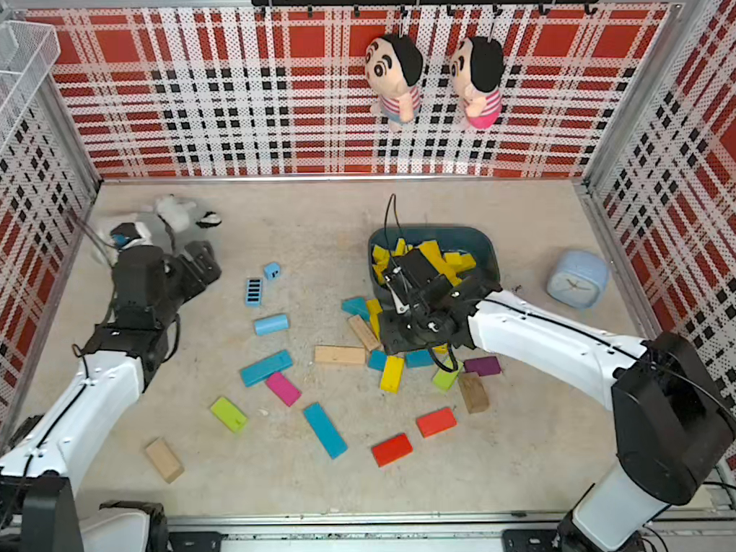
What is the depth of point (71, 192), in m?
1.209
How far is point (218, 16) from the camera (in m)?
0.969
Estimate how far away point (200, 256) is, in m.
0.778
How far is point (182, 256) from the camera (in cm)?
76.7
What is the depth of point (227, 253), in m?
1.111
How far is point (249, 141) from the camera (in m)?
1.221
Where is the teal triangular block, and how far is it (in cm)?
(357, 305), 99.6 cm
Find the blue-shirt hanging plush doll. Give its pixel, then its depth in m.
(393, 63), 0.926 m
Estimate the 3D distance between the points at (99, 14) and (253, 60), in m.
0.288
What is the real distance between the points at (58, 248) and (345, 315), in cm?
64.4
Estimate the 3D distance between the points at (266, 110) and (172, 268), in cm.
50.3
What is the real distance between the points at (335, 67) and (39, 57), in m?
0.530
